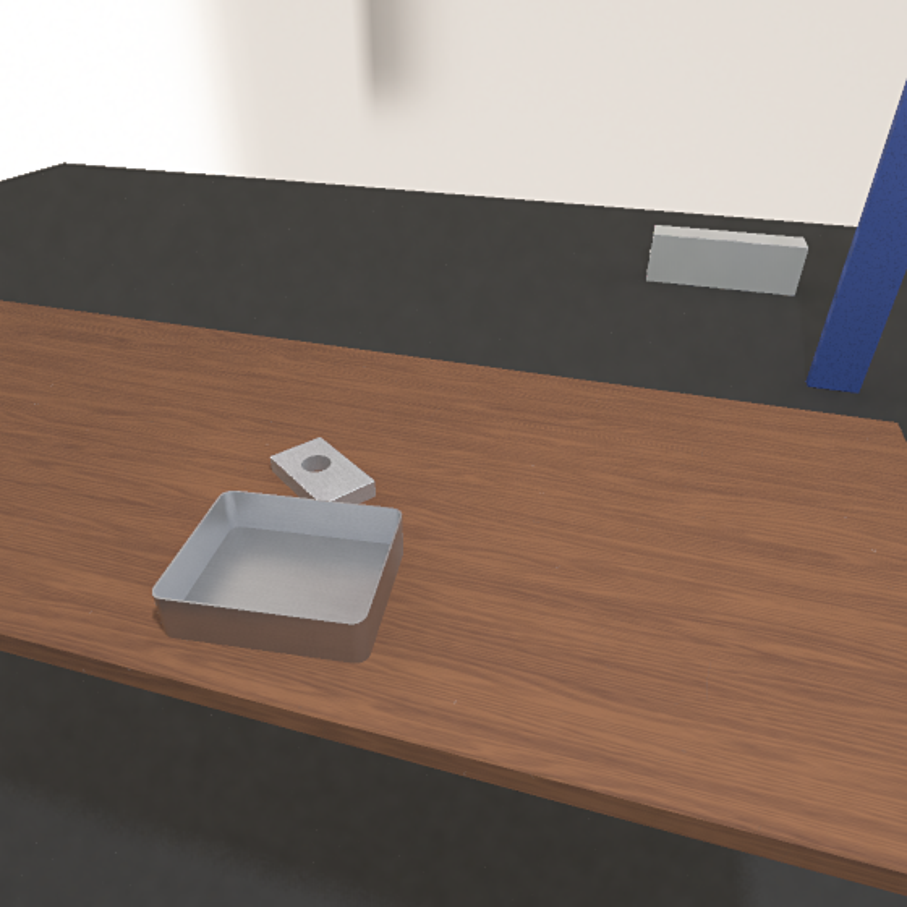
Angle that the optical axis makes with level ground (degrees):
34°
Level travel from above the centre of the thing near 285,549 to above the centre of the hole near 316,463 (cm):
18 cm
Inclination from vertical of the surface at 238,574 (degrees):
90°
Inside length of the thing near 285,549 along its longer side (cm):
19 cm
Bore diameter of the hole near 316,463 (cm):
3 cm
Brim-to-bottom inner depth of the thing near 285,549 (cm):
5 cm
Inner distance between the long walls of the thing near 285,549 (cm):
15 cm
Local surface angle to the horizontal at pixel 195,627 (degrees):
90°
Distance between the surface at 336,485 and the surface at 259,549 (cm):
11 cm
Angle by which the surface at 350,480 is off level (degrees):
1°
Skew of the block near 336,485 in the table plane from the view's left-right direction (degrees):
50°
